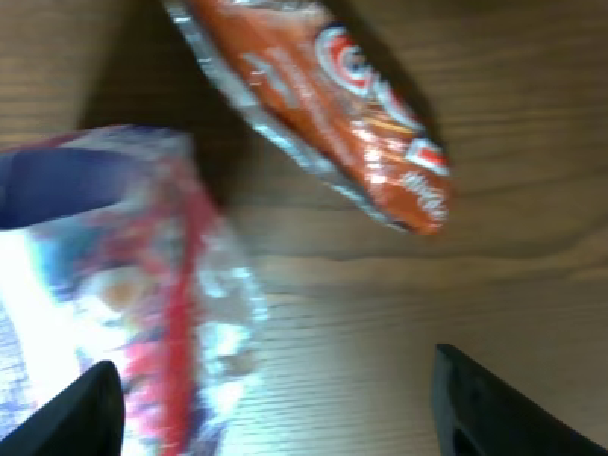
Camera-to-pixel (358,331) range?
about 261 millimeters
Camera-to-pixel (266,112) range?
about 207 millimeters
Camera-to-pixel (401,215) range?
about 213 millimeters
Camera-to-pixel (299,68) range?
about 196 millimeters
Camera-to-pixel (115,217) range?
about 104 millimeters
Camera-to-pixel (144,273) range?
about 112 millimeters
